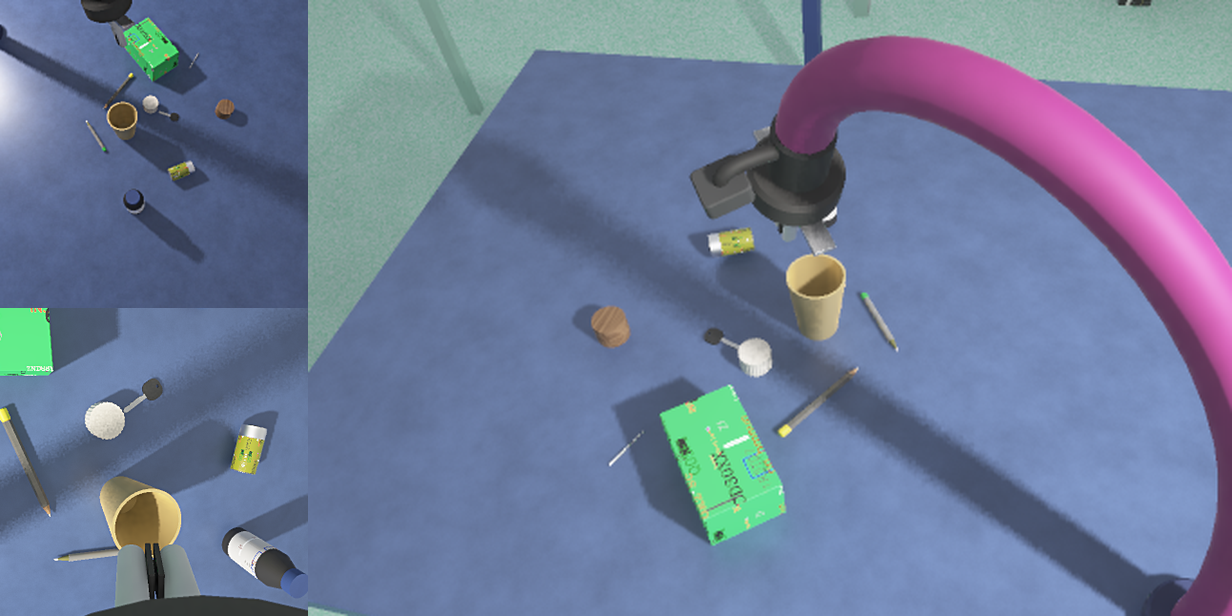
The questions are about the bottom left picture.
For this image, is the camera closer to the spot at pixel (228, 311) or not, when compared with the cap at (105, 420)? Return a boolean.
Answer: False
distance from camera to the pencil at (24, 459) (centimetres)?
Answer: 33.4
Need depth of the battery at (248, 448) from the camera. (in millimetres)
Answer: 419
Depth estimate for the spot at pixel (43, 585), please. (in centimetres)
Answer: 37.9
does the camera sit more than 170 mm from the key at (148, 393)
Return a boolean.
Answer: True
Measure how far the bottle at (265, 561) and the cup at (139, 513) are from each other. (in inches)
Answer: 6.4
